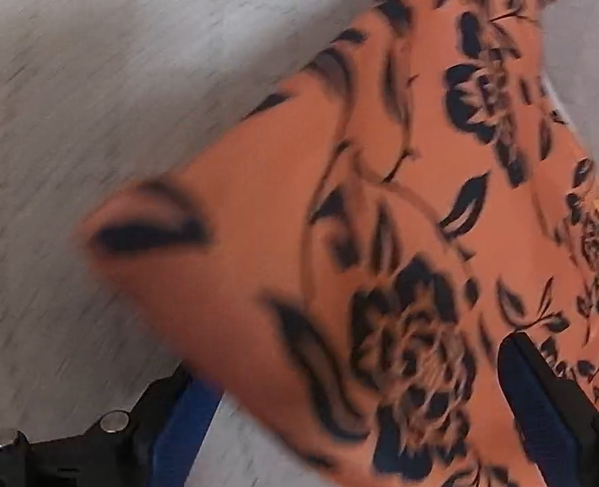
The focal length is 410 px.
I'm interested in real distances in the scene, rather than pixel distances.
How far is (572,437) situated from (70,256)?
12.5cm

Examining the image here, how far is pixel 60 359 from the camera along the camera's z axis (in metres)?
0.095

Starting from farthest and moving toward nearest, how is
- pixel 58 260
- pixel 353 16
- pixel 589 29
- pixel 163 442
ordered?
pixel 589 29 → pixel 353 16 → pixel 58 260 → pixel 163 442

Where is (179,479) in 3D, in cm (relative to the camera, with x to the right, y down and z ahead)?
(-2.8, 5.1, 7.7)

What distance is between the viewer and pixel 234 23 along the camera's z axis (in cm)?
13.6

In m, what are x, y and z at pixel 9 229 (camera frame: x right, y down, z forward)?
(-0.079, -0.003, 0.091)

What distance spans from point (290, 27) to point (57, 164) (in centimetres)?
10.2

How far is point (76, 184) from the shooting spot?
0.103 meters

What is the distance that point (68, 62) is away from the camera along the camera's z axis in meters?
0.103

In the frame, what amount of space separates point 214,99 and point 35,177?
0.206 ft

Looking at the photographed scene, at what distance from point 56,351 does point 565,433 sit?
4.77 inches

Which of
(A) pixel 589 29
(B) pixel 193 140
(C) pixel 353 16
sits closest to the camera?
(B) pixel 193 140

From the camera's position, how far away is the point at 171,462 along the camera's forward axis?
0.075 meters

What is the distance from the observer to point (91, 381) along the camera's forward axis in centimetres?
9.9

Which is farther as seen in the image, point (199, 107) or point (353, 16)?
point (353, 16)

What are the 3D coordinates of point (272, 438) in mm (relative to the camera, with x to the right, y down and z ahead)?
(-10, 64, 125)

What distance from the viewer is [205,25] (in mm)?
129

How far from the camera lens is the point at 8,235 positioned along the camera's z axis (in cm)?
9.1

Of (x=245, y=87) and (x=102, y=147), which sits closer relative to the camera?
(x=102, y=147)

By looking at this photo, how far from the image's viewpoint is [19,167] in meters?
0.094

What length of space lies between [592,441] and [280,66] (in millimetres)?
150

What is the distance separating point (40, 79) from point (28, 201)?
0.119ft

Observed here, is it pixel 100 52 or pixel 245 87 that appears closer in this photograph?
pixel 100 52
